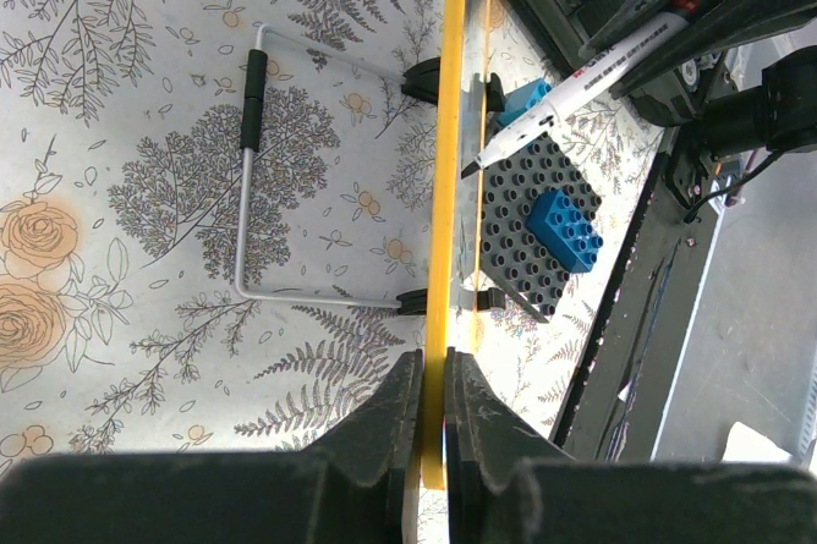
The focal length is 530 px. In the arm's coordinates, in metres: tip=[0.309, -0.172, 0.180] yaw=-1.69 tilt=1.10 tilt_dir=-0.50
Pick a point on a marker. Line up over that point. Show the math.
Marker: pixel (602, 72)
Going straight down, the gripper lands at: (258, 357)
Gap right in the picture: about 0.042 m
Gap up in the picture: about 0.090 m
Picture right, in the arm's axes = (cos(yaw), sin(yaw)) = (cos(-1.69), sin(-1.69)) = (-0.119, -0.993)
Picture up, in the arm's axes = (-sin(yaw), cos(yaw)) = (0.993, -0.119)
Move = gap right * picture right + gap up * picture up = 0.042 * (-0.119, -0.993) + 0.090 * (0.993, -0.119) = (0.084, -0.052) m
New position = tip + move = (0.309, -0.172) + (0.084, -0.052) = (0.393, -0.224) m
Length of the move = sqrt(0.084^2 + (-0.052)^2) = 0.099 m
Lined up before moving (within 0.02 m)? 0.099 >= 0.02, so no
